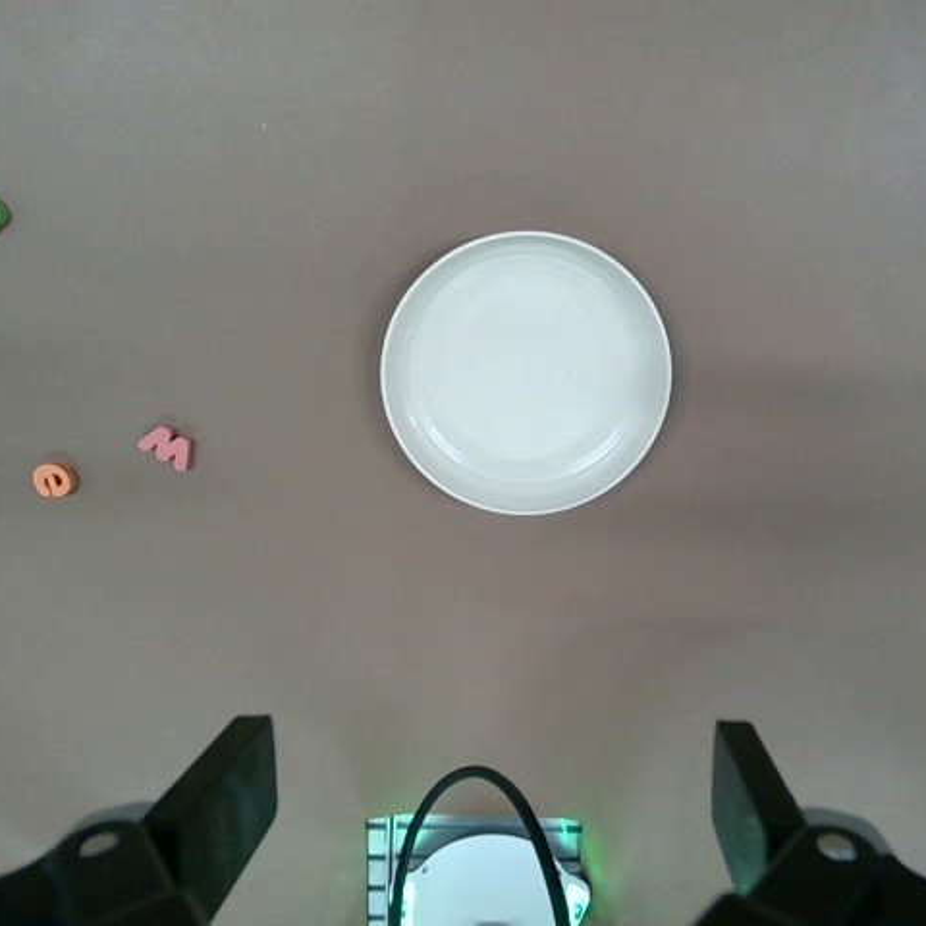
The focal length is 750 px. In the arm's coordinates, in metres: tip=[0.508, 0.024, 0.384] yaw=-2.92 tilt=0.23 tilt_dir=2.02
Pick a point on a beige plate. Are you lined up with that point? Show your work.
Beige plate: pixel (529, 375)
Going straight down, the gripper lands at: (499, 369)
Offset right in the image ≈ 0.021 m
Offset up in the image ≈ -0.005 m
Image right, in the arm's axes = (cos(yaw), sin(yaw)) = (cos(-2.92), sin(-2.92)) = (-0.976, -0.220)
Image up, in the arm's axes = (-sin(yaw), cos(yaw)) = (0.220, -0.976)
Move = offset right × image right + offset up × image up = 0.021 × (-0.976, -0.220) + (-0.005) × (0.220, -0.976) = (-0.022, 0.000) m
Goal = tip + move = (0.508, 0.024) + (-0.022, 0.000) = (0.486, 0.024) m
Distance to move = √((-0.022)² + 0.000²) = 0.022 m
Lined up (within 0.02 m)? 0.022 ≥ 0.02, so no
